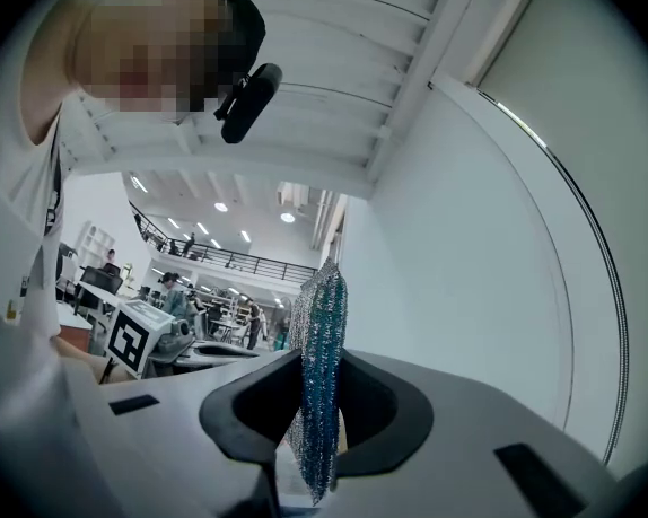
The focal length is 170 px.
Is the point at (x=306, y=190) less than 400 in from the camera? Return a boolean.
true
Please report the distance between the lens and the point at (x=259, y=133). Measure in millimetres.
Relative to the camera, the point at (x=259, y=133) sits at a depth of 1392 mm.
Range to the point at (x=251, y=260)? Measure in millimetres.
The camera is separated from the point at (x=251, y=260) by 5962 mm.
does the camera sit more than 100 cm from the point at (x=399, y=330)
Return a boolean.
false
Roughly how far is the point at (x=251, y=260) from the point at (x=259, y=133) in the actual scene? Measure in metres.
Measured in 3D, the distance from the point at (x=251, y=260) to the point at (x=259, y=133) is 5.158 m.
